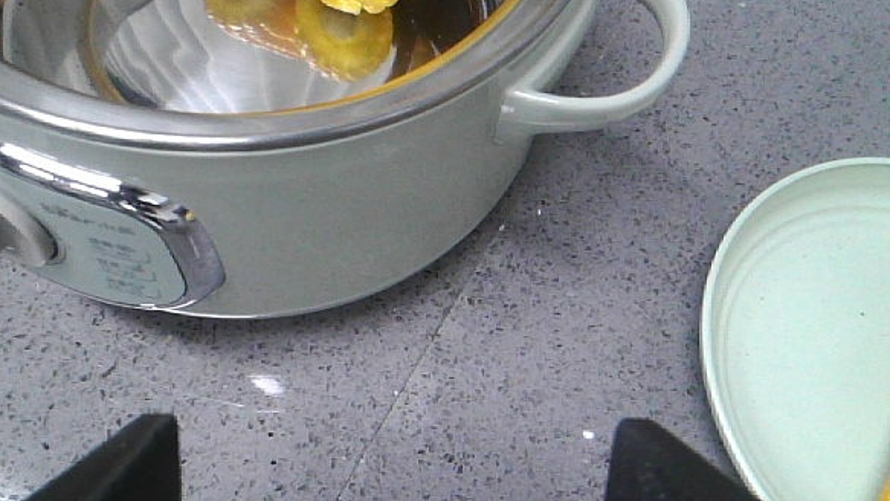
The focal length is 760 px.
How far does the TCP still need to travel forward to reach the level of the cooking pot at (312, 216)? 0.112 m
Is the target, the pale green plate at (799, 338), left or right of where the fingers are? Right
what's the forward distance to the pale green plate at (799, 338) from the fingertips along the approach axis 0.192 m
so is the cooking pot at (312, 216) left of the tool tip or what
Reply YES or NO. YES
